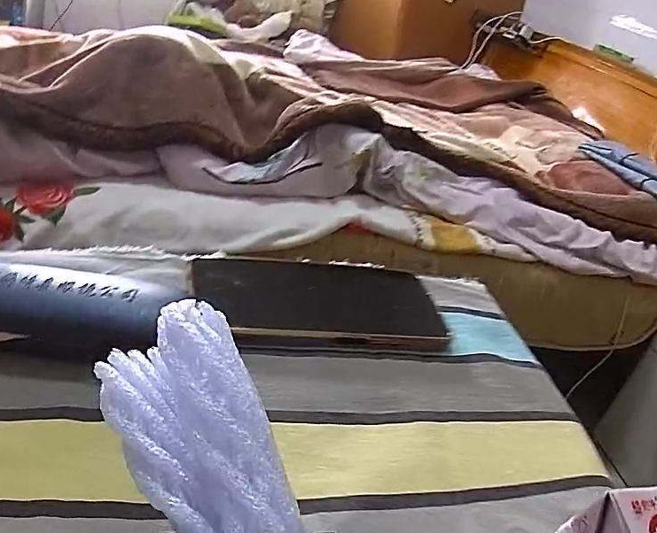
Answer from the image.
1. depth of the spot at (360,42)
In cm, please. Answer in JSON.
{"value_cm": 236.9}
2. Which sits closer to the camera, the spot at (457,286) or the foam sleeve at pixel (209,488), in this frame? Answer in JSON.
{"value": "foam sleeve at pixel (209,488)"}
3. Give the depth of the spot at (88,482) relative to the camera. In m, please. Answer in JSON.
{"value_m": 0.186}
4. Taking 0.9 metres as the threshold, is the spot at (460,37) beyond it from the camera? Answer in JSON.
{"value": true}
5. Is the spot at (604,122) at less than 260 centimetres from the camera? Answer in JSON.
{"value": true}
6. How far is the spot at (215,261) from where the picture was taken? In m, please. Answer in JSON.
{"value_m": 0.335}
